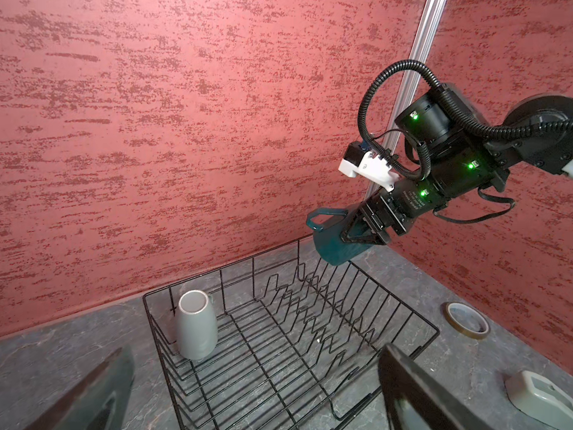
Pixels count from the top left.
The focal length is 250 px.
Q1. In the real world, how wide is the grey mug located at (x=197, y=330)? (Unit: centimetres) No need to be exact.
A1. ~7 centimetres

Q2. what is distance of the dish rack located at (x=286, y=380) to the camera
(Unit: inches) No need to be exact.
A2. ~19 inches

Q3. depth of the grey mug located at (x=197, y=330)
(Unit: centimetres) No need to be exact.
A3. ~44 centimetres

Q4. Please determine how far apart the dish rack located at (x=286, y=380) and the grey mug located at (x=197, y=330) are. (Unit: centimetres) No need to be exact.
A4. ~20 centimetres

